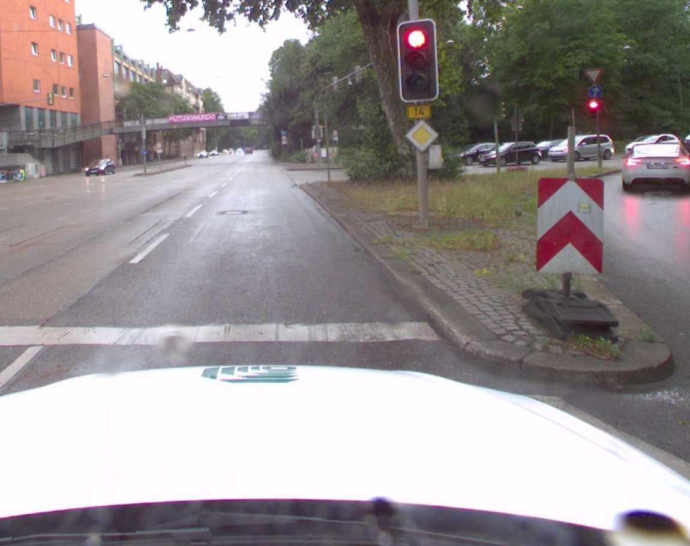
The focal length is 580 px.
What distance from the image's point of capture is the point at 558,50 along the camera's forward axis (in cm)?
5485

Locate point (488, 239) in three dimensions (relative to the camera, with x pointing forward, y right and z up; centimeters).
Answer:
(890, 196, 51)

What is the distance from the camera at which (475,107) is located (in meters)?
65.5

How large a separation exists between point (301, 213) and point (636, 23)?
60883 millimetres

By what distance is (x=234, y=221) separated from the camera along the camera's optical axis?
12.2 meters

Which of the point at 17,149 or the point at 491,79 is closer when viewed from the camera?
the point at 17,149

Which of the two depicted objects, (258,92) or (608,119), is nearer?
(608,119)

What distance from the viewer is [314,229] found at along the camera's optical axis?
1104 centimetres

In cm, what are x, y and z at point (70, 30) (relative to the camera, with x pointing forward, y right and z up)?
(6252, -3344, 2835)

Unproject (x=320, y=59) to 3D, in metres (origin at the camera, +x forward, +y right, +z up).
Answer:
(55.65, -2.51, 20.64)

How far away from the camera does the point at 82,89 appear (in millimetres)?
70204

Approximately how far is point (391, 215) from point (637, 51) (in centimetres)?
5848

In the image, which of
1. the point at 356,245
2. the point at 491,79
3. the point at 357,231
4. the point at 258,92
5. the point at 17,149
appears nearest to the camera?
the point at 356,245

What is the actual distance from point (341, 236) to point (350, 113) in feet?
182

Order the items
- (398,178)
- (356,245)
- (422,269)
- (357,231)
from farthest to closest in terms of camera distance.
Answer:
(398,178) > (357,231) > (356,245) > (422,269)

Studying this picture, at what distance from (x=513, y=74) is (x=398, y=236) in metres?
63.9

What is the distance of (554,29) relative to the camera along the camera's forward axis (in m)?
56.8

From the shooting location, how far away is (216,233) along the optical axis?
1064cm

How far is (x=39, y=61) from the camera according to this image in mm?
55328

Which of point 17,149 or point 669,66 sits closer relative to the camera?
point 17,149

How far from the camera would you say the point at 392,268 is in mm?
7295

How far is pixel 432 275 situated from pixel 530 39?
6153 cm

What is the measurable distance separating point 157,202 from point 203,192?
155 inches
